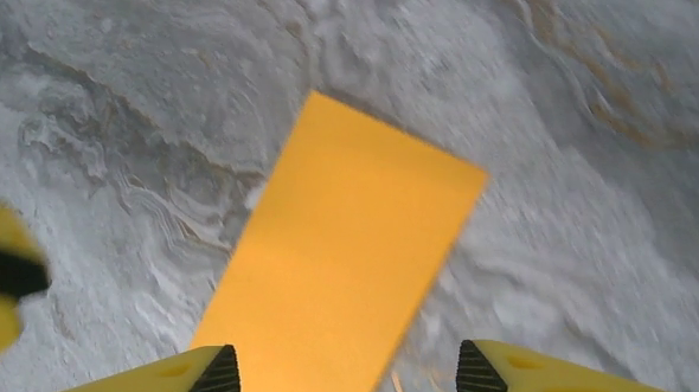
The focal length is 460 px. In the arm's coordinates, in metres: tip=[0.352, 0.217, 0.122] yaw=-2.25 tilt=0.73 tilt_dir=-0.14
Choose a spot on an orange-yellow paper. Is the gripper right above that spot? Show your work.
Orange-yellow paper: at (363, 207)
Going straight down, the gripper lands at: (458, 314)
Gap right in the image ≈ -0.041 m
Gap up in the image ≈ 0.047 m
Image right, in the arm's axes = (cos(yaw), sin(yaw)) = (cos(-2.25), sin(-2.25)) = (-0.628, -0.778)
Image up, in the arm's axes = (-sin(yaw), cos(yaw)) = (0.778, -0.628)
Move = gap right × image right + gap up × image up = -0.041 × (-0.628, -0.778) + 0.047 × (0.778, -0.628) = (0.062, 0.002) m
New position = tip + move = (0.352, 0.217) + (0.062, 0.002) = (0.414, 0.219) m
Distance to move = √(0.062² + 0.002²) = 0.062 m
Lined up (within 0.02 m)? 0.062 ≥ 0.02, so no
